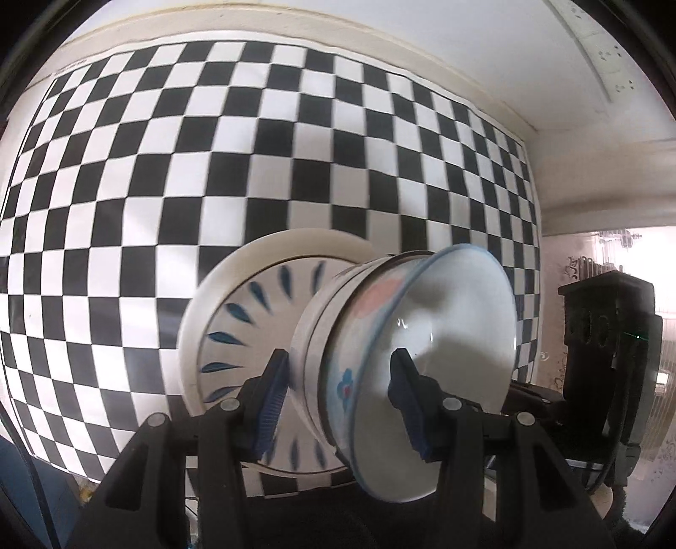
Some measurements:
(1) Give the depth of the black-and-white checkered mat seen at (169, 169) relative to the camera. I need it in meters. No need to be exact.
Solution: 0.17 m
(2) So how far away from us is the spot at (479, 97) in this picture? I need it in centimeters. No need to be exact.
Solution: 31 cm
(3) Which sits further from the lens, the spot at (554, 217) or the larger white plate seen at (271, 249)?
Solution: the spot at (554, 217)
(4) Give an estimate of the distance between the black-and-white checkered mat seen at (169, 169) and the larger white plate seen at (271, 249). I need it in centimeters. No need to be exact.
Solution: 13 cm
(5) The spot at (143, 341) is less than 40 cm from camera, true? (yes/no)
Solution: yes
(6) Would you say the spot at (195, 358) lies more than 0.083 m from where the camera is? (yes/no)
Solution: yes
